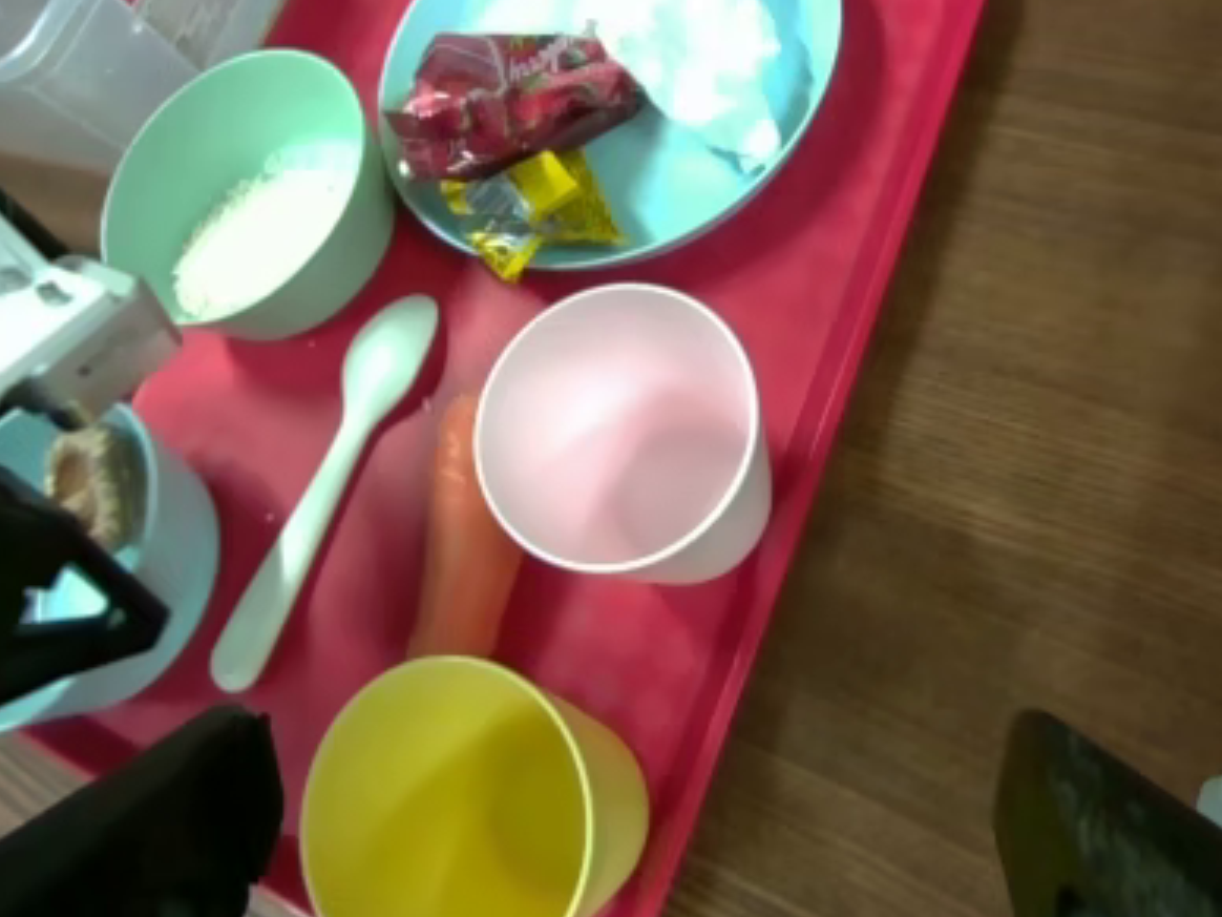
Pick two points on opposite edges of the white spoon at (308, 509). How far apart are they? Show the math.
Real size ≈ 15.4 cm
Opposite edges: (221, 684), (414, 298)
Size in the image = sqrt((414 - 221)^2 + (684 - 298)^2) = 432 px
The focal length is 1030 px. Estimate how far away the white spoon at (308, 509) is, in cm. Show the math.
Distance from the camera = focal length * real size / size in the image = 1030 * 15.4 / 432 = 36.7 cm
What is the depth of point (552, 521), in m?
0.297
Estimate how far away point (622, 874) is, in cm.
26.9
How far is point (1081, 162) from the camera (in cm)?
33.7
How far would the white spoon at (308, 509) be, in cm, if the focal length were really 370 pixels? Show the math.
Distance from the camera = focal length * real size / size in the image = 370 * 15.4 / 432 = 13.2 cm
